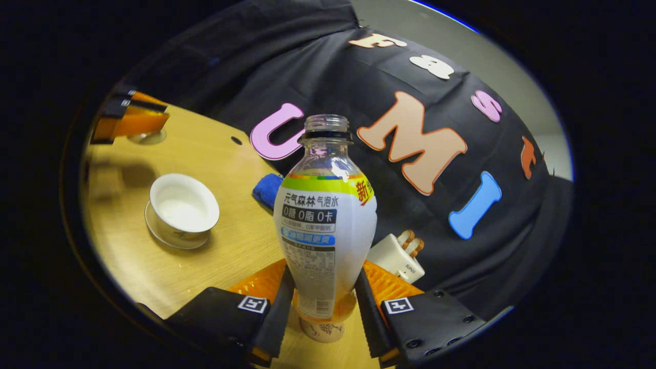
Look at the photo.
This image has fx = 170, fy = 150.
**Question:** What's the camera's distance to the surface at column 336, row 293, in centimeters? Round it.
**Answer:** 10 cm

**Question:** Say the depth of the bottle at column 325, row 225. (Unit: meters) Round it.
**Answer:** 0.07 m

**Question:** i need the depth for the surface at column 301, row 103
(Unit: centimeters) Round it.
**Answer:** 79 cm

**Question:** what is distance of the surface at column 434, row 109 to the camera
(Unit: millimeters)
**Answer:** 608 mm

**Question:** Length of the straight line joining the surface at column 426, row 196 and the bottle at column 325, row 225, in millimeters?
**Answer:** 746 mm

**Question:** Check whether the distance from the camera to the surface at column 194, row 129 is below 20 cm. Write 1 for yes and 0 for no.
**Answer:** 0

